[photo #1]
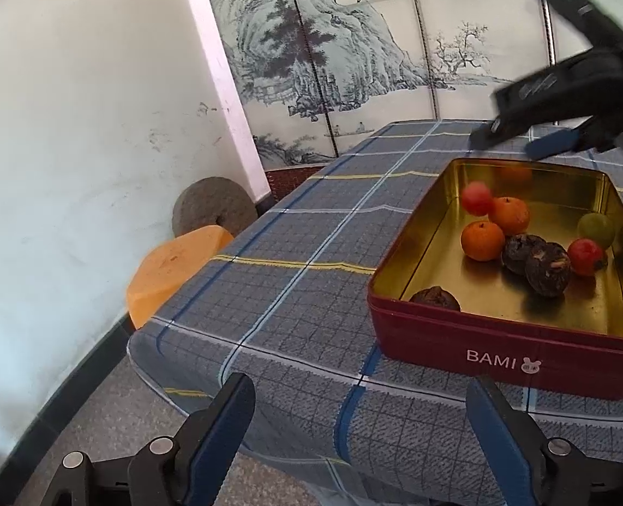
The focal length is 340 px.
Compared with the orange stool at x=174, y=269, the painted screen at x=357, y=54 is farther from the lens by 15.1 inches.
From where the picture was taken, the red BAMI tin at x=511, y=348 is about 5.7 inches away.
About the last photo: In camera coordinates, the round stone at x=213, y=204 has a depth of 62.6 inches.
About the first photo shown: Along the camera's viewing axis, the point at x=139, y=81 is 49.3 inches out.
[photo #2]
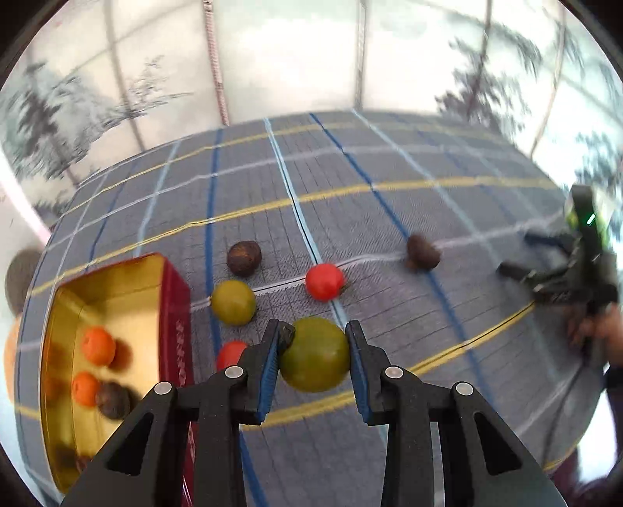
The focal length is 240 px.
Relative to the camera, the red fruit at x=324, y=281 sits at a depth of 7.4 inches.
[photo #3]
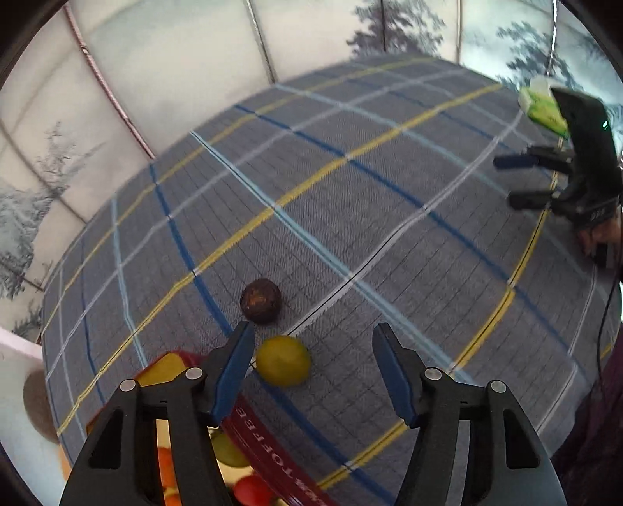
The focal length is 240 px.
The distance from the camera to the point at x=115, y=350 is 7.6 inches.
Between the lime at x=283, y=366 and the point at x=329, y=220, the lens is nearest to the lime at x=283, y=366.
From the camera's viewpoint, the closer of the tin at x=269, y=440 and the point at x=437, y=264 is the tin at x=269, y=440.
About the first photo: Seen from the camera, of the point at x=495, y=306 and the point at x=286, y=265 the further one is the point at x=286, y=265.
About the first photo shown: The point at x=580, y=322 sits 6.8 inches from the camera.
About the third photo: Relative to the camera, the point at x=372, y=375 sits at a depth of 6.1 inches.
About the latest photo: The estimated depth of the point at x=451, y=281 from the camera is 6.9 inches.
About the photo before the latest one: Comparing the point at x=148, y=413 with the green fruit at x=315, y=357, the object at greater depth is the green fruit at x=315, y=357.
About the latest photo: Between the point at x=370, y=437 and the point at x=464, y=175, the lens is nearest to the point at x=370, y=437.
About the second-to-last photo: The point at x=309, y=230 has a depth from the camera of 9.9 inches.
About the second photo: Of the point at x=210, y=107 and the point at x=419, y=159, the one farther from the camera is the point at x=210, y=107.
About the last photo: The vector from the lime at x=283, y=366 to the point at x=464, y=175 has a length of 10.6 inches.
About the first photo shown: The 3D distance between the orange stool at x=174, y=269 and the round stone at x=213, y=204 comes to 33.4 inches.
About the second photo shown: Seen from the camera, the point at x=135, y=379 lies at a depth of 6.1 inches.
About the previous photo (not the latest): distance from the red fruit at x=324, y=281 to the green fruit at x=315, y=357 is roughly 3.8 inches
